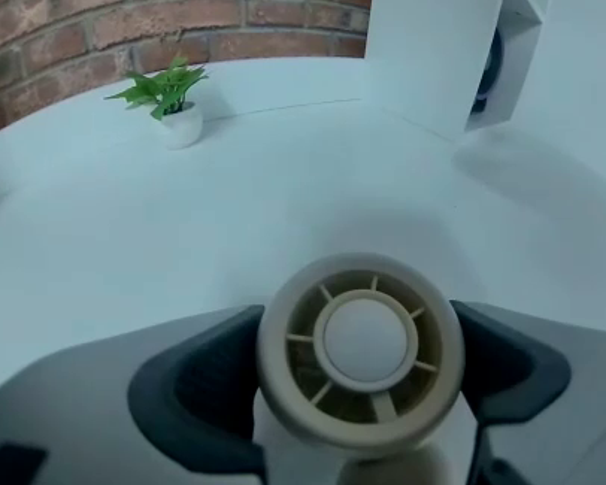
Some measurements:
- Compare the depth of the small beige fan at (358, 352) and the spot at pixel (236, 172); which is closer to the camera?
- The small beige fan at (358, 352)
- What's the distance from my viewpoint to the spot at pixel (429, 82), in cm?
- Approximately 25.0 cm
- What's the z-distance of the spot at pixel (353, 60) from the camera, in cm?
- Approximately 32.9 cm
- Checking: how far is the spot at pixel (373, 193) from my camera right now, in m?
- Approximately 0.198 m
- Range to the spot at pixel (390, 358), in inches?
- Approximately 3.1 in
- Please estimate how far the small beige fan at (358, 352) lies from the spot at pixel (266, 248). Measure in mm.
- Approximately 101 mm
